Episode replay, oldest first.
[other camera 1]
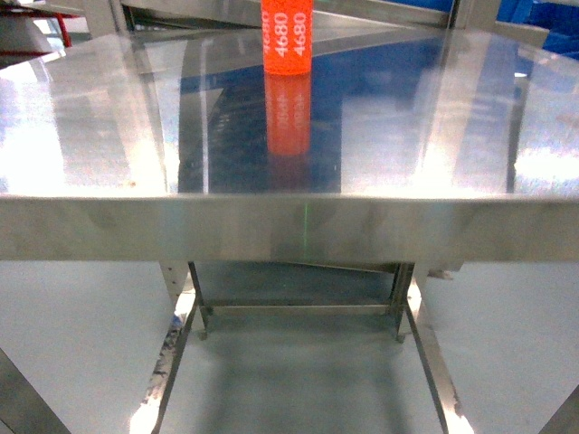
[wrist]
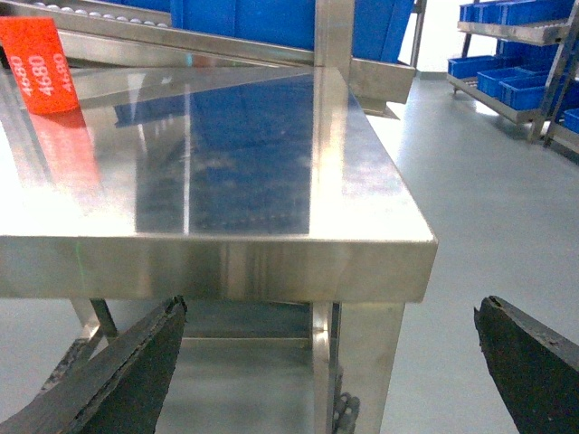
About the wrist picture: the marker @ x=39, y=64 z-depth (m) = 0.344
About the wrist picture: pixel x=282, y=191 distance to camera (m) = 0.226
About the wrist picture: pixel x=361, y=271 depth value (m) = 0.189
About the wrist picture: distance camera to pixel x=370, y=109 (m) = 0.746
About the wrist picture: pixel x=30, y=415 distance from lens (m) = 0.063
